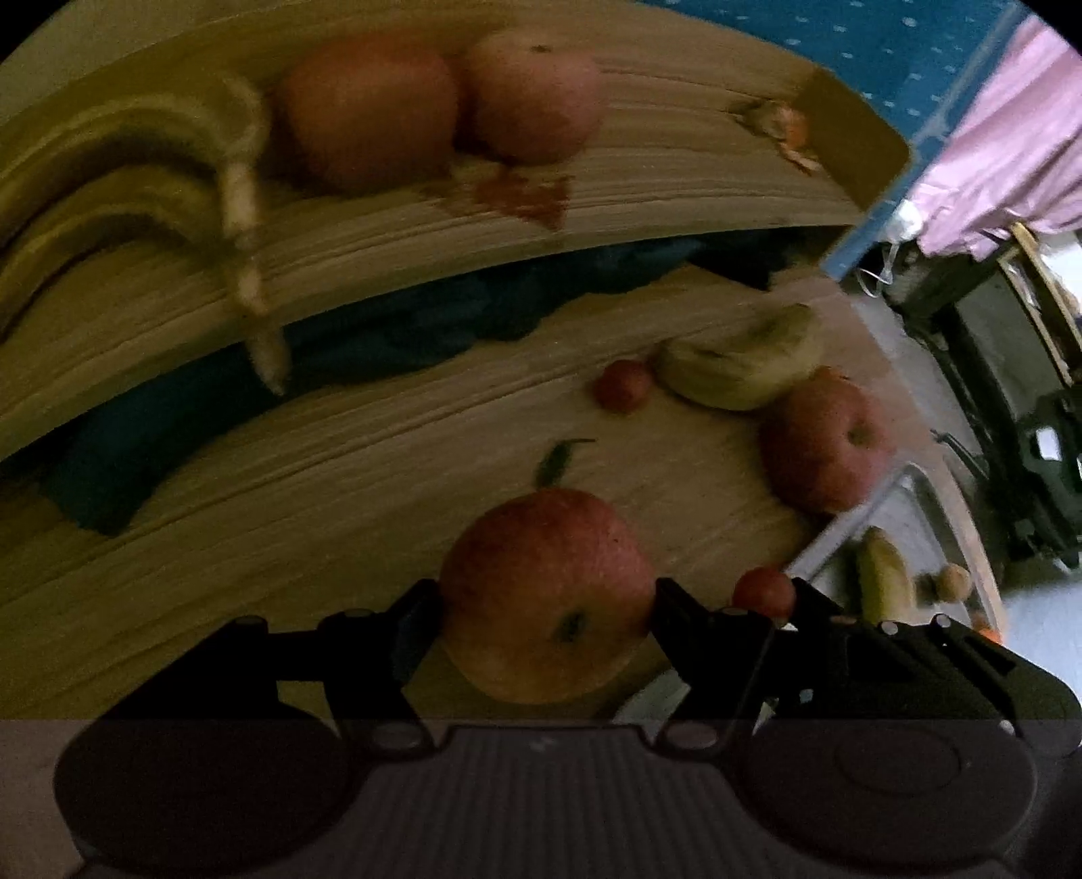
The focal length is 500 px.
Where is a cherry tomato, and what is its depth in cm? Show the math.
Position in the image: (623, 386)
Opposite edges: (596, 402), (651, 371)
Size in the image = √((651 - 596)² + (402 - 371)²) = 63 px
Actual size ≈ 3.0 cm
Depth = focal length × actual size / size in the image = 500 × 3.0 / 63 = 23.8 cm
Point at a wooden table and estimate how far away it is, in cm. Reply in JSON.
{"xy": [339, 514], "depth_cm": 18.8}
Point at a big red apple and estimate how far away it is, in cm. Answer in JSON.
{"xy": [546, 596], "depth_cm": 12.3}
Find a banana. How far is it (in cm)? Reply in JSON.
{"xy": [741, 369], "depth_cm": 23.2}
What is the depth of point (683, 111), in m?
0.250
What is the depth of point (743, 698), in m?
0.070
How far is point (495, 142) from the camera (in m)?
0.173
